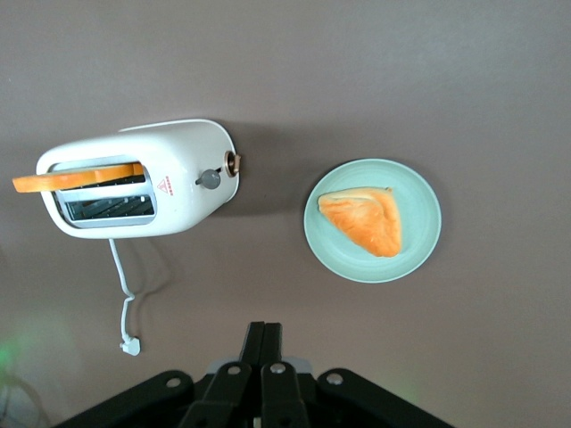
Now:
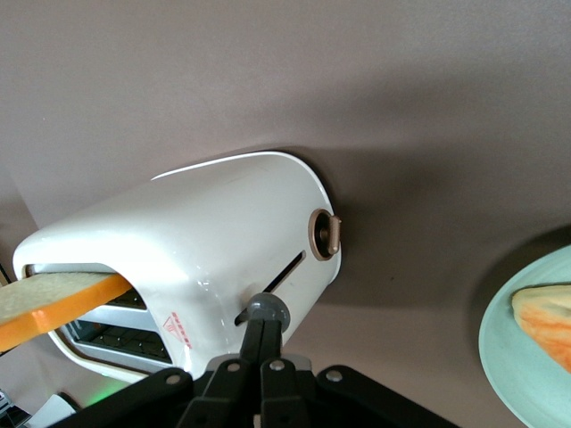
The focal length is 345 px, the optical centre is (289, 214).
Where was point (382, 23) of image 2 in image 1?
[265, 64]
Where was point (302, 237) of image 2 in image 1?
[222, 160]
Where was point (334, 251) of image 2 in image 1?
[236, 172]
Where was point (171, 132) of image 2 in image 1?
[133, 103]
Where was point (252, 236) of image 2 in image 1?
[201, 151]
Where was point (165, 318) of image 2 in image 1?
[160, 181]
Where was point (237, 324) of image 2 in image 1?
[196, 184]
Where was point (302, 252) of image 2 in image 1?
[221, 167]
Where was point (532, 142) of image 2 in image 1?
[324, 126]
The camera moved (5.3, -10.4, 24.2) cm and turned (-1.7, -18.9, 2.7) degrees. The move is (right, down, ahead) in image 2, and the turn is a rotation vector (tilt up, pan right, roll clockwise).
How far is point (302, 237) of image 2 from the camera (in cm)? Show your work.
Match in image 1: (222, 160)
Lens distortion: small
Without the rotation = (222, 160) rotated by (1.7, 18.9, -2.7) degrees = (334, 150)
Shift in y = 150 - 237 = -87 px
Pixels from centre = 150 - 214 = -64 px
Depth = (focal length × move down - pixels from centre × move ahead) / shift = (345 × (-10.4) - (-64) × 24.2) / (-87) = (-3588 - (-1548.8)) / (-87) = -2039.2 / (-87) = 23.4 cm
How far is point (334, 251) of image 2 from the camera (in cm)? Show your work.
Match in image 1: (236, 172)
Lens distortion: small
Without the rotation = (236, 172) rotated by (1.7, 18.9, -2.7) degrees = (349, 161)
Shift in y = 161 - 251 = -90 px
Pixels from centre = 161 - 214 = -53 px
Depth = (focal length × move down - pixels from centre × move ahead) / shift = (345 × (-10.4) - (-53) × 24.2) / (-90) = (-3588 - (-1282.6)) / (-90) = -2305.4 / (-90) = 25.6 cm
